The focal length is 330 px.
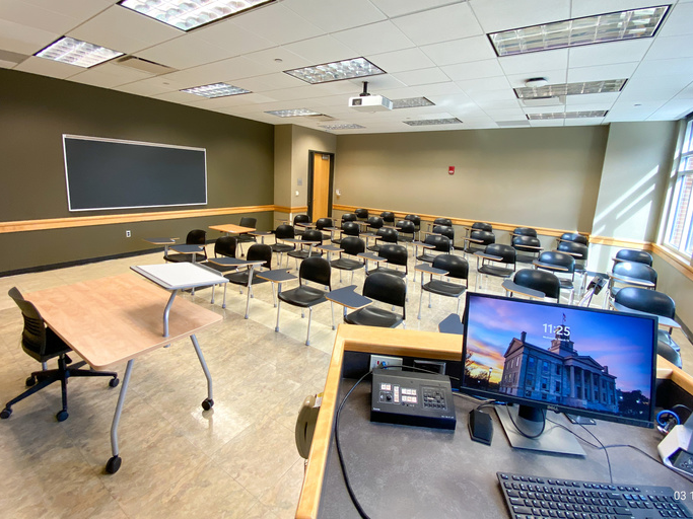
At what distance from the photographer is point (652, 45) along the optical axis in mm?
2935

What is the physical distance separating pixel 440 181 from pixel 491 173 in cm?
125

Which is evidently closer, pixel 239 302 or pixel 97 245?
pixel 239 302

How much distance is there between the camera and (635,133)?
6172 mm

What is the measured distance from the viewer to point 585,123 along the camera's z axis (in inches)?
259

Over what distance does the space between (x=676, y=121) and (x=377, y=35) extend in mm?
6118

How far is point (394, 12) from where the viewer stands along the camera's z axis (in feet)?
8.70

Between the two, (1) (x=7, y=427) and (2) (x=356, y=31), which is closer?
(1) (x=7, y=427)

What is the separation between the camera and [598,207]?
6.66 metres

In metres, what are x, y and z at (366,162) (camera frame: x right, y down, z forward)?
(0.60, -2.86, 9.86)

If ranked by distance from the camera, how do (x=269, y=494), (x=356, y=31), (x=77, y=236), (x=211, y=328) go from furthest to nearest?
(x=77, y=236)
(x=211, y=328)
(x=356, y=31)
(x=269, y=494)

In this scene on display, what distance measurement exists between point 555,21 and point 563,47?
0.57 metres

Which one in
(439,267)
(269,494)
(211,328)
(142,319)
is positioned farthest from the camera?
(439,267)

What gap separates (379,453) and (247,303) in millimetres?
3502

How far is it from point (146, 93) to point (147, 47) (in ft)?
8.98

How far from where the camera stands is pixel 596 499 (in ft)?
2.81

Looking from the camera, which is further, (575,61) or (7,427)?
(575,61)

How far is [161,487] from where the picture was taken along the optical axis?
183 cm

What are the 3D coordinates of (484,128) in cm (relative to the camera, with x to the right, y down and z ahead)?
(324, -309, 782)

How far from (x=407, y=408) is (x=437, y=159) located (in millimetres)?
8468

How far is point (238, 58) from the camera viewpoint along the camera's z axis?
12.8 feet

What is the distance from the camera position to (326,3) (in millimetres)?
2567

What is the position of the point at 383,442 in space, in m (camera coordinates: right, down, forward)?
(0.11, 0.56, 1.02)
